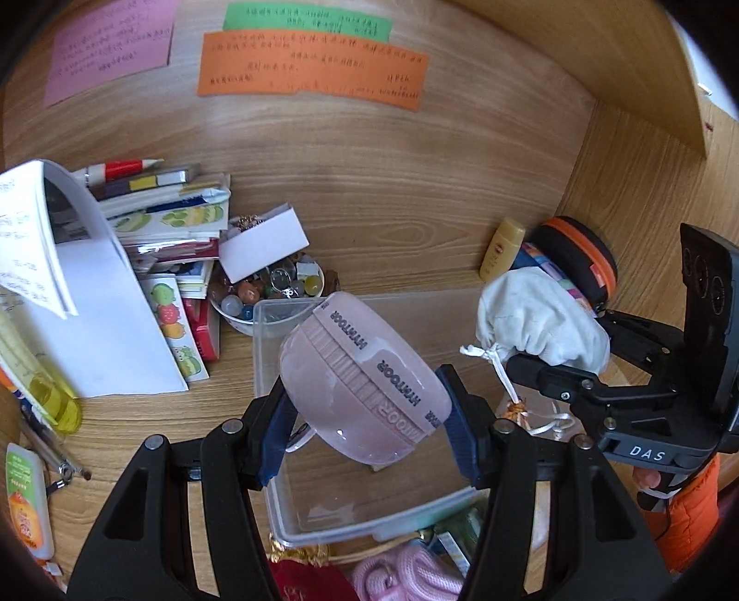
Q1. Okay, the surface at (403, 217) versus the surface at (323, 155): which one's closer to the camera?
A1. The surface at (323, 155).

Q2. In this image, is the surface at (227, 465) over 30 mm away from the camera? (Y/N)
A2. Y.

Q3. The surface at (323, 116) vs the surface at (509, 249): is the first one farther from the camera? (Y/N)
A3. N.

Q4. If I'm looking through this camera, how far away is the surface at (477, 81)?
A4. 226 mm.

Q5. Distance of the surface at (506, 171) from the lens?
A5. 325 mm.

